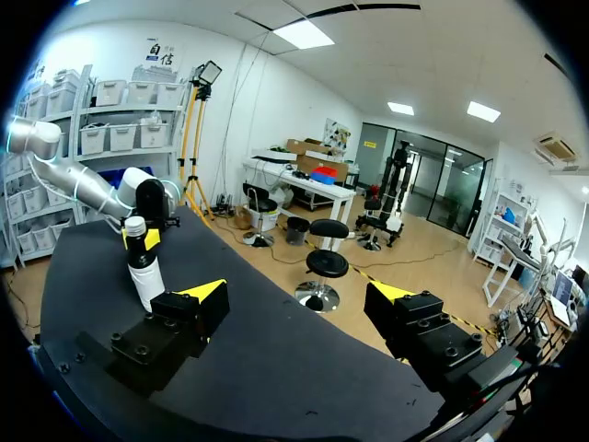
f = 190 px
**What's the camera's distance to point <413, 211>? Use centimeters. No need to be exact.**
450

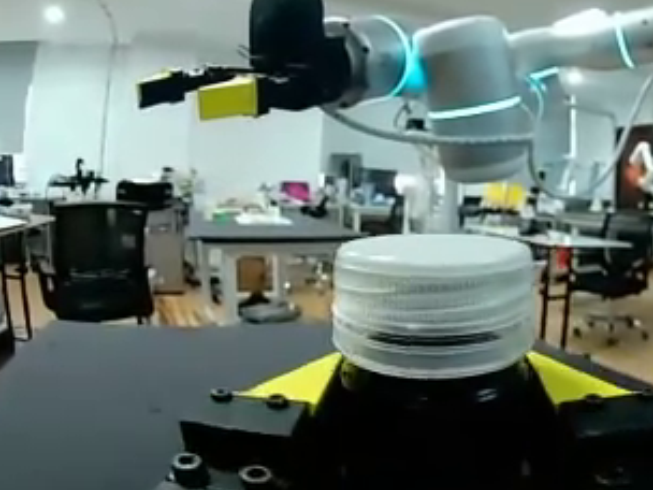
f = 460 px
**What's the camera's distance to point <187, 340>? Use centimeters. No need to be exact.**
57

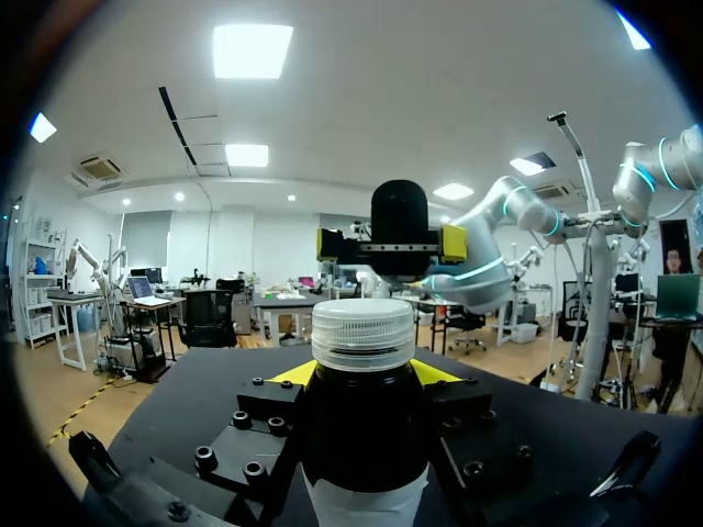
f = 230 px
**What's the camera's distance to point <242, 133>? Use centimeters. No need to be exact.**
183

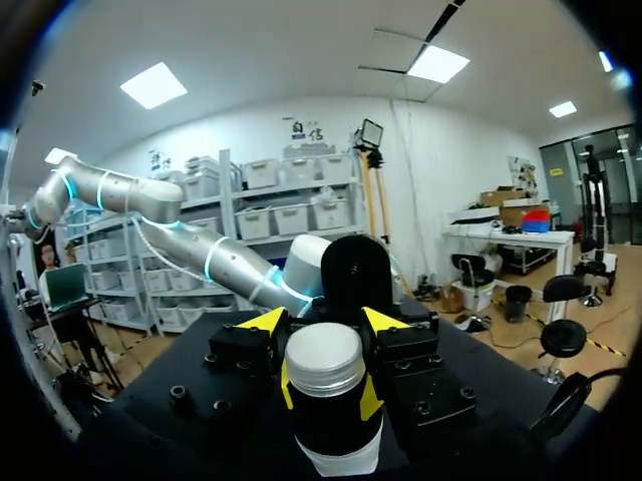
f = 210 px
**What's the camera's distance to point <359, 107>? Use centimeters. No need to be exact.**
221

